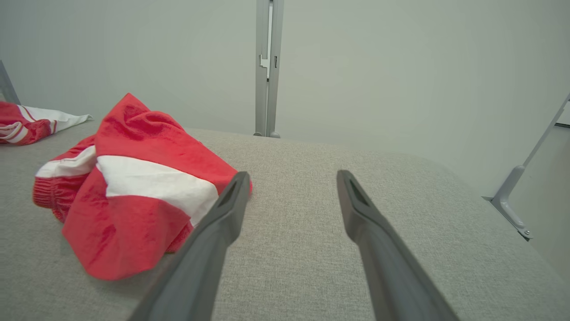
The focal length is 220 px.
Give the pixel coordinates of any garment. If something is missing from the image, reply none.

(134,178)

